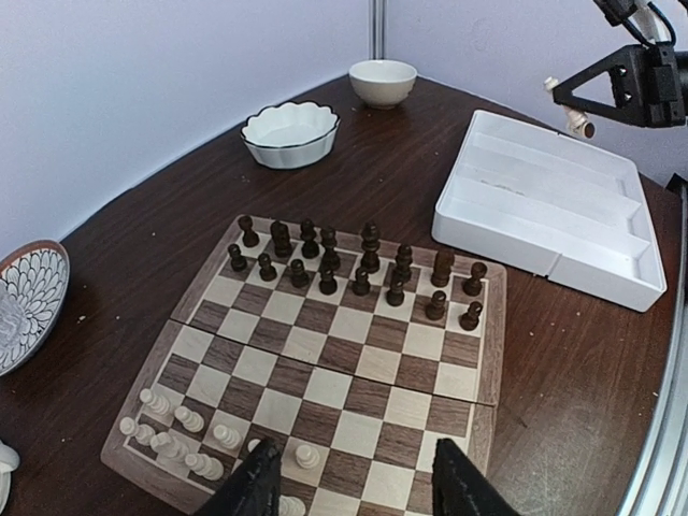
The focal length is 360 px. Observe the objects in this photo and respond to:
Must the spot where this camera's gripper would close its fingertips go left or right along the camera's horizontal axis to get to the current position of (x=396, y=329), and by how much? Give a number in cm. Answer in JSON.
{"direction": "right", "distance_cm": 3.3}

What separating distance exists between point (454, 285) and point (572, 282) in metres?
0.140

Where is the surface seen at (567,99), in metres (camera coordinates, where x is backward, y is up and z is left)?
(-0.243, 0.141, -0.177)

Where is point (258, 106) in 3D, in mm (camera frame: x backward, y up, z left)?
(-623, 306, 181)

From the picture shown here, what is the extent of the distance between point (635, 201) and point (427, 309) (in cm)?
35.5

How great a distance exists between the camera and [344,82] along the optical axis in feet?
2.221

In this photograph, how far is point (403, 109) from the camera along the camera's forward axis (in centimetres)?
59.0

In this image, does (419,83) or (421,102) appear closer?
(421,102)

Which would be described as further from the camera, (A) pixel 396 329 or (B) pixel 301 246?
(B) pixel 301 246

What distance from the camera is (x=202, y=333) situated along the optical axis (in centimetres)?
29.1

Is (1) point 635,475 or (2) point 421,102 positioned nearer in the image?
(1) point 635,475

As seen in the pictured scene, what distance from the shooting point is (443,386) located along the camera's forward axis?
0.848ft

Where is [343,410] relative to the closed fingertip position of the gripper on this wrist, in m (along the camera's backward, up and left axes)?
(-0.157, -0.050, 0.009)

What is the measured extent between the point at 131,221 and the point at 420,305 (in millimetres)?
393

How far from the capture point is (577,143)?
45.9 cm

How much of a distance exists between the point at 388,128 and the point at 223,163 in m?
0.262

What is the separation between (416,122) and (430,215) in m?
0.231

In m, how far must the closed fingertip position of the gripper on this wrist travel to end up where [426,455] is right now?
0.161

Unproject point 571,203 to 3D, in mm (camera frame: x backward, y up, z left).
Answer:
(-420, 87, -291)

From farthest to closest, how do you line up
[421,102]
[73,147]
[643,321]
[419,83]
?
[419,83], [421,102], [73,147], [643,321]

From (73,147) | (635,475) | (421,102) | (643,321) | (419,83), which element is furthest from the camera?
(419,83)

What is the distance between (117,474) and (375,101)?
0.613 m

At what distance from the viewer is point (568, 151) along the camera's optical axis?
1.557 ft

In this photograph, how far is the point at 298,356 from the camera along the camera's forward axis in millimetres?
278

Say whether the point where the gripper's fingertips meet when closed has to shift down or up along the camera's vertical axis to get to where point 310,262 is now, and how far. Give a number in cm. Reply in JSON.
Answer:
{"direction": "up", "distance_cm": 5.9}

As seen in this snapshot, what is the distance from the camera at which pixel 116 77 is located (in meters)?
0.394

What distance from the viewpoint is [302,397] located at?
0.256m
